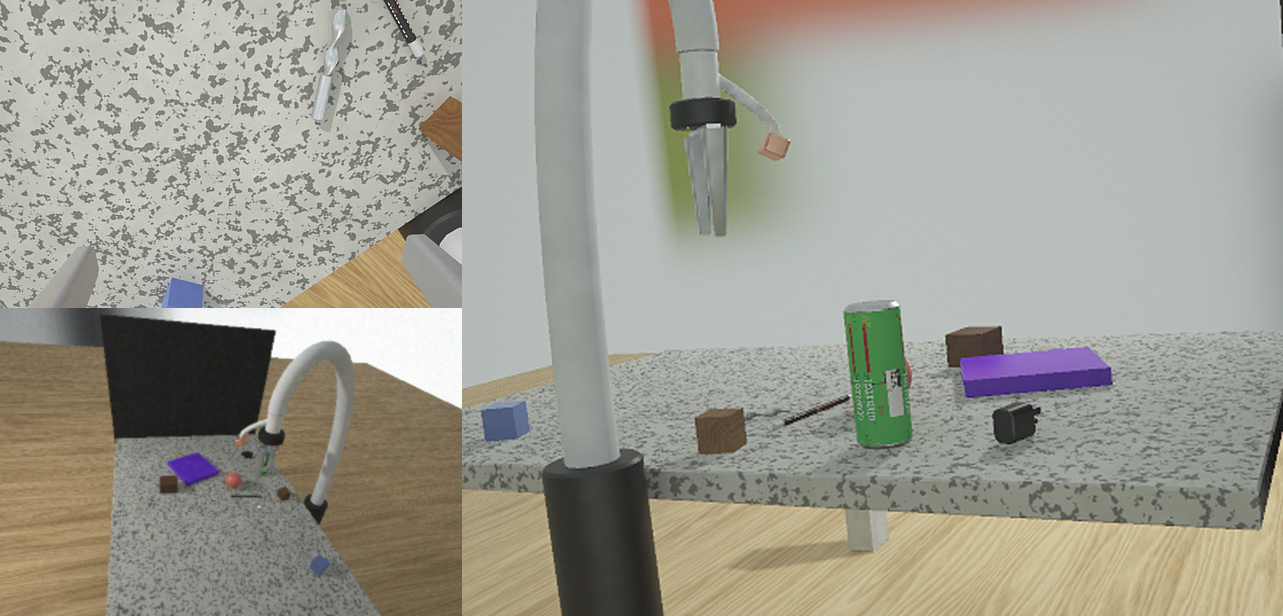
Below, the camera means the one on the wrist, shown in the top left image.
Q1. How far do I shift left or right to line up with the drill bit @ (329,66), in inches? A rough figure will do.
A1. 3 in right

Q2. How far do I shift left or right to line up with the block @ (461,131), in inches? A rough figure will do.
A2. 7 in right

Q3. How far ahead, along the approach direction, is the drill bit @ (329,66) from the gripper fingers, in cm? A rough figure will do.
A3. 20 cm

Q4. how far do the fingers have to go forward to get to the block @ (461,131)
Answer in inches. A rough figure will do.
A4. 7 in

